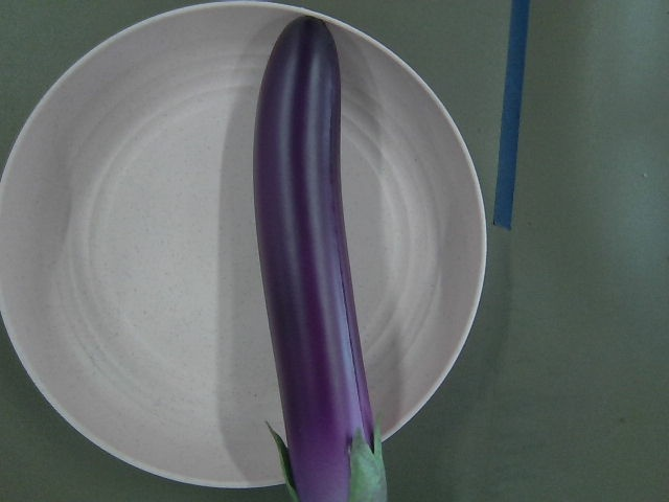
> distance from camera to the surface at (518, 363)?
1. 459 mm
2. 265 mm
2. 265 mm
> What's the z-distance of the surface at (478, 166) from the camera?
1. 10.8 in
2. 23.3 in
1. 10.8 in
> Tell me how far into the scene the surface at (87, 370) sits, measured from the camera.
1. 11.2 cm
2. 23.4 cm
2. 23.4 cm
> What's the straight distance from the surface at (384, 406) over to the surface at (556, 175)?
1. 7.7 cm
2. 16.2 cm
2. 16.2 cm
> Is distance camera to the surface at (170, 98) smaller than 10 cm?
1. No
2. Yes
1. No
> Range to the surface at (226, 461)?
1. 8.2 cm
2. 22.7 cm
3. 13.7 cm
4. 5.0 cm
2. 22.7 cm
